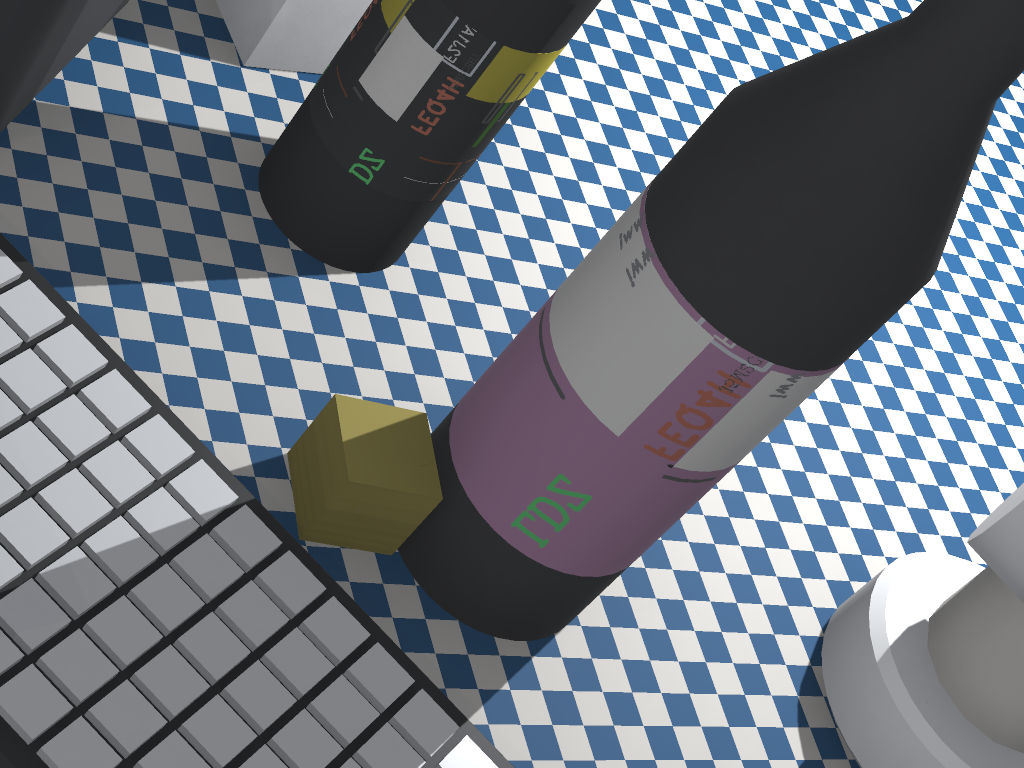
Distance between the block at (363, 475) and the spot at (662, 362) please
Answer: around 106 mm
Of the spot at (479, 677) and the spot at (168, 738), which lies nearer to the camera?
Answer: the spot at (168, 738)
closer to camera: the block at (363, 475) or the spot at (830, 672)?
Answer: the block at (363, 475)
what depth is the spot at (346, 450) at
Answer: around 643 mm
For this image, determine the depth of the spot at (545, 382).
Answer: around 620 mm
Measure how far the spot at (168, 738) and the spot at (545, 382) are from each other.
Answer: around 150 mm
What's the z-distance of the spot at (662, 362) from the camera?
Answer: around 590 mm
